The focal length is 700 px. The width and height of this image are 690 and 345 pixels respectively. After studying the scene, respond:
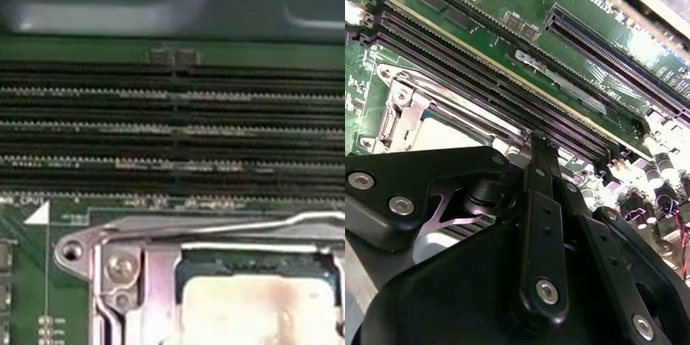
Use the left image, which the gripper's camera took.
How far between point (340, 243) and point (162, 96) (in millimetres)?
62

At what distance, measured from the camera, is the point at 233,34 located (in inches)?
8.17

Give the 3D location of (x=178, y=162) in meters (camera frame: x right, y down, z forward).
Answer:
(0.001, -0.002, 0.194)

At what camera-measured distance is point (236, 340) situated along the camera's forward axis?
175 millimetres

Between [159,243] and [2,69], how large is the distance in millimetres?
64

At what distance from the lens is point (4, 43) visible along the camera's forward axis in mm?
196

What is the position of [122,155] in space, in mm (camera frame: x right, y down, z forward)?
(-14, -4, 191)

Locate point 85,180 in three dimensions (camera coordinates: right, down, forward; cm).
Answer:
(-2.3, 0.2, 18.7)

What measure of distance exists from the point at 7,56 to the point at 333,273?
105 millimetres

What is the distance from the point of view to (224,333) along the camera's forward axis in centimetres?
17.5

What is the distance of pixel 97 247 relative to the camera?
0.18 m

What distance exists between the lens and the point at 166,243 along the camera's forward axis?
0.18 metres

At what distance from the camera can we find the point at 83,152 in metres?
0.19

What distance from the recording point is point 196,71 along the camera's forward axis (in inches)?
7.92

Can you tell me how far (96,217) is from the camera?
18.6 centimetres

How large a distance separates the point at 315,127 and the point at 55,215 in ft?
0.25

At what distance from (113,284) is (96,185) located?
0.03 m

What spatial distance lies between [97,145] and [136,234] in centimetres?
2.7
